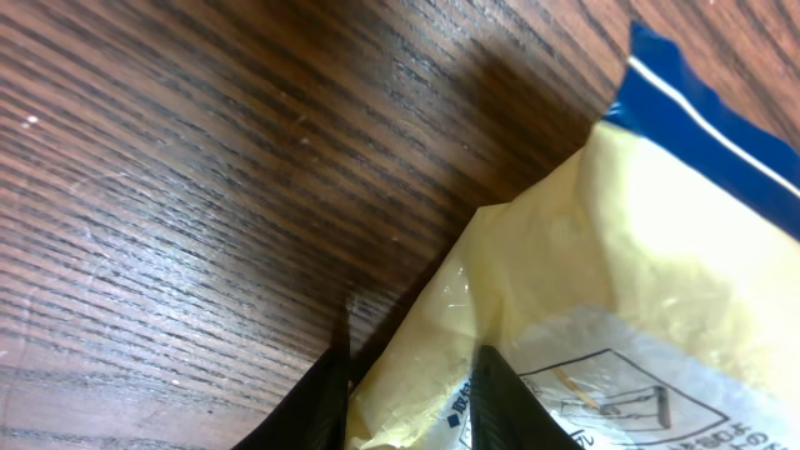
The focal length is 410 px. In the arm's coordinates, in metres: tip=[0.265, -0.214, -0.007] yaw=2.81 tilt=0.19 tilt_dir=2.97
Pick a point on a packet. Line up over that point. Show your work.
Packet: pixel (620, 276)
Spot straight below the gripper: (397, 369)
Gap right in the image ≈ 0.043 m
Gap up in the image ≈ 0.028 m
Image right, in the arm's axes = (cos(yaw), sin(yaw)) = (cos(2.81), sin(2.81)) = (-0.946, 0.326)
Image up, in the arm's axes = (-sin(yaw), cos(yaw)) = (-0.326, -0.946)
Move = gap right × image right + gap up × image up = 0.043 × (-0.946, 0.326) + 0.028 × (-0.326, -0.946) = (-0.050, -0.012) m
Target = tip + move = (0.265, -0.214) + (-0.050, -0.012) = (0.215, -0.226) m
Distance to move = √((-0.050)² + (-0.012)²) = 0.051 m
Already lined up (within 0.02 m)? 0.051 ≥ 0.02, so no
